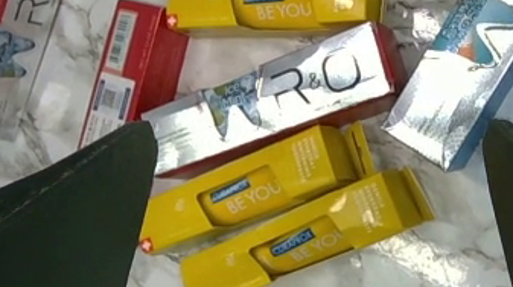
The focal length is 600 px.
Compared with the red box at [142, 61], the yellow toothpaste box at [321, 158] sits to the right in the photo.
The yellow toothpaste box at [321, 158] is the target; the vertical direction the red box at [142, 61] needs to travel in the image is down.
